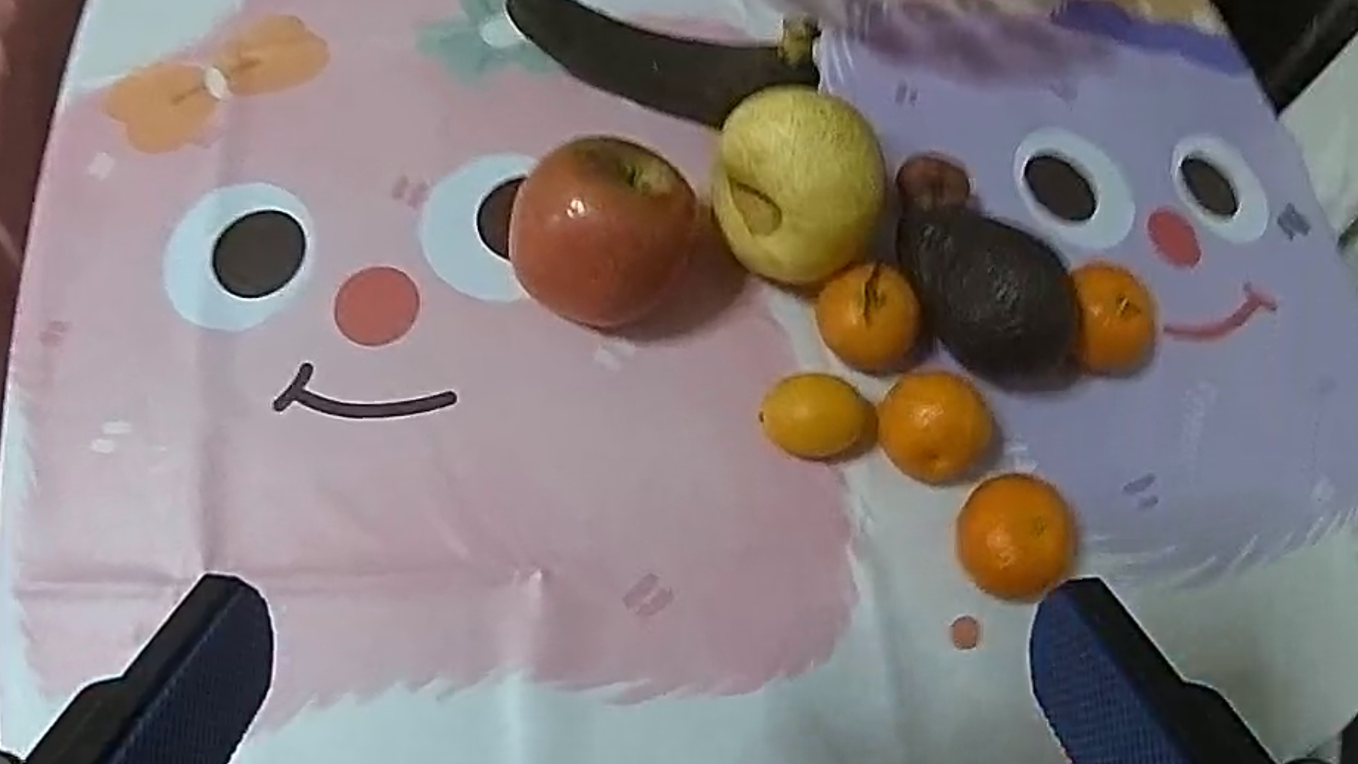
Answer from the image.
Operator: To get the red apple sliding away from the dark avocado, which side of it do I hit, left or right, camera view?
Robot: right
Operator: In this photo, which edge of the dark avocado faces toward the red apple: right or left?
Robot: left
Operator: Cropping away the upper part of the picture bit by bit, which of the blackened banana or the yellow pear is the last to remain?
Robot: the yellow pear
